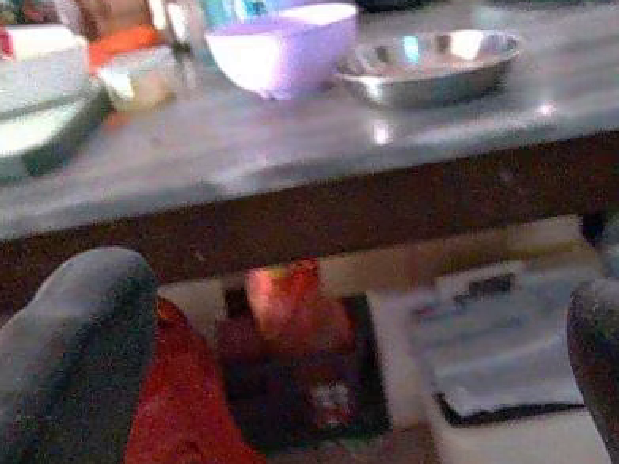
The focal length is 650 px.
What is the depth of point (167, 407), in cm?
65.7
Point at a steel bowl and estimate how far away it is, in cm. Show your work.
Pixel: (472, 68)
Opposite edges: (339, 79), (511, 60)
Apparent size = √((511 - 339)² + (79 - 60)²) = 173 px
Physical size ≈ 12.9 cm
Depth = focal length · physical size / apparent size = 650 · 12.9 / 173 = 48.5 cm
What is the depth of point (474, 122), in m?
0.445
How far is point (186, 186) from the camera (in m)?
0.431
